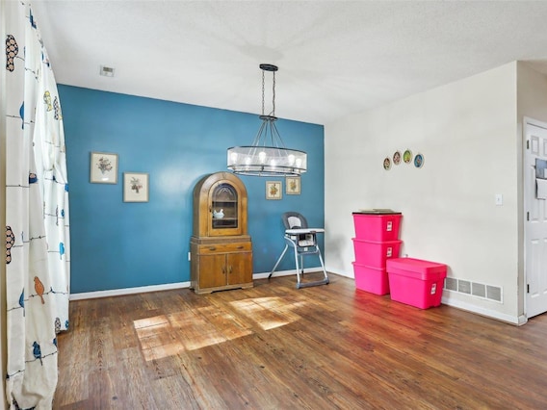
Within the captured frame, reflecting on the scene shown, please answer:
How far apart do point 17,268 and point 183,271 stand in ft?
10.2

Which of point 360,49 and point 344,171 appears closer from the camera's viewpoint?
point 360,49

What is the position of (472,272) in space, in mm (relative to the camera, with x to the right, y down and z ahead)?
(2253, 770, 3747)

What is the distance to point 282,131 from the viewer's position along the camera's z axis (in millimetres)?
5614

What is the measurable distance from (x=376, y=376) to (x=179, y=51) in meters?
3.22

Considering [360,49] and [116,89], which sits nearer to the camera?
[360,49]

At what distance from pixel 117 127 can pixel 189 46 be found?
1.89 m

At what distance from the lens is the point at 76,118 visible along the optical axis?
411cm

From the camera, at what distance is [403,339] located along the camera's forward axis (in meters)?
2.96

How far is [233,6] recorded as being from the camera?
95.2 inches

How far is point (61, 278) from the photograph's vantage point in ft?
9.61

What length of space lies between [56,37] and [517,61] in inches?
173

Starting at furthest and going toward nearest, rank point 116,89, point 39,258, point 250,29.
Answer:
point 116,89, point 250,29, point 39,258

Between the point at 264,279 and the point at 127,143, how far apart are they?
2.84 m

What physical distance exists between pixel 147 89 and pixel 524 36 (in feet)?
13.2

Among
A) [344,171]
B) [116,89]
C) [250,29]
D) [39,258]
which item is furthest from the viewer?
[344,171]

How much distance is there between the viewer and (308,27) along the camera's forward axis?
2.71m

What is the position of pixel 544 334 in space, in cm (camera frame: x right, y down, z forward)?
(252, 121, 308)

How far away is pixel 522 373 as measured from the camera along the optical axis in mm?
2359

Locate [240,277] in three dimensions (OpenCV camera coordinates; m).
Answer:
(-0.47, 1.03, 4.65)

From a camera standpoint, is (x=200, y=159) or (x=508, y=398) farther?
(x=200, y=159)

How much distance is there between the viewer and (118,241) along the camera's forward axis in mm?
4342

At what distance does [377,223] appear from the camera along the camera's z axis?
174 inches
